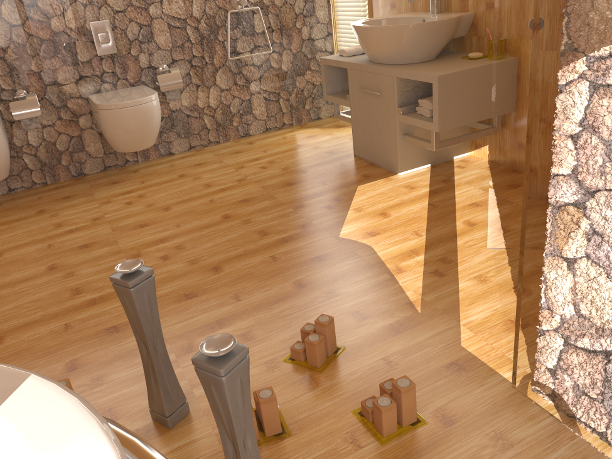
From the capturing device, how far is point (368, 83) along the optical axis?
3087mm

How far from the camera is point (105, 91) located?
3.59m

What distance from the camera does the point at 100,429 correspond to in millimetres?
541

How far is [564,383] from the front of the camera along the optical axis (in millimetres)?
1319

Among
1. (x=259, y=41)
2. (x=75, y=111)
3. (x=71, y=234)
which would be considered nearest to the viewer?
(x=71, y=234)

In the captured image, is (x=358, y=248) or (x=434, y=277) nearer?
(x=434, y=277)

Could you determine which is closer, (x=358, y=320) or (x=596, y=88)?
(x=596, y=88)

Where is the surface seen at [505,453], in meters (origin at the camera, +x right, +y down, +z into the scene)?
(0.47, 0.53, 1.30)

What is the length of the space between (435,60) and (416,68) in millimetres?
217

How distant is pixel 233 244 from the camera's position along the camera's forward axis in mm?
2501

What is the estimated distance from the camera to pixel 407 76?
9.05 ft

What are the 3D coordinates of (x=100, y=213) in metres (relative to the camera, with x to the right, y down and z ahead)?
(-1.13, -0.09, 3.05)

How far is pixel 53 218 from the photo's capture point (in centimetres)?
305

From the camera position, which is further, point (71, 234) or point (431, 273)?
point (71, 234)

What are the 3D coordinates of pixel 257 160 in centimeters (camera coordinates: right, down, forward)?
(-32, -45, 361)

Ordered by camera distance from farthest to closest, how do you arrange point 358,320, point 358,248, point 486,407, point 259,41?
point 259,41, point 358,248, point 358,320, point 486,407

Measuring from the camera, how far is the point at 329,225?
2.57 m

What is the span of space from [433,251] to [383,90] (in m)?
1.11

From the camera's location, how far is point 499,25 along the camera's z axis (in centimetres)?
181

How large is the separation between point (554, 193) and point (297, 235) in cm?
144

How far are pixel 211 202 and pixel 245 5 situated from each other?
1496 mm

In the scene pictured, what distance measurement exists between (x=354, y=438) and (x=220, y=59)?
121 inches

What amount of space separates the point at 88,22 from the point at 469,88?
7.61 ft
